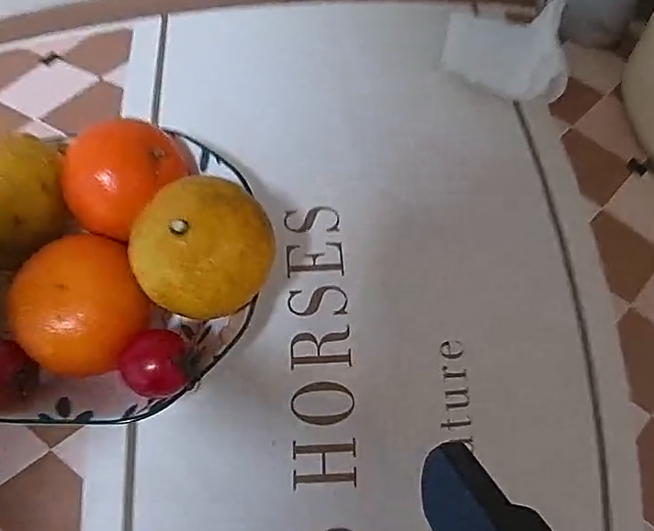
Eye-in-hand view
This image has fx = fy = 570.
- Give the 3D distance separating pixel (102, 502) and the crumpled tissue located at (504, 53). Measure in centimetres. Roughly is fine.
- around 35 centimetres
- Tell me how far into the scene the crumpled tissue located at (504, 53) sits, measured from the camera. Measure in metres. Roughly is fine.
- around 0.34 metres
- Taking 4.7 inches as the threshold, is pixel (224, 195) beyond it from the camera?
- yes
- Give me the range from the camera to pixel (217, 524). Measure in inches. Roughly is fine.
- around 9 inches
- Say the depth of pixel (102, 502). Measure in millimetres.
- around 224 millimetres
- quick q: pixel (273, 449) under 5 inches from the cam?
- no
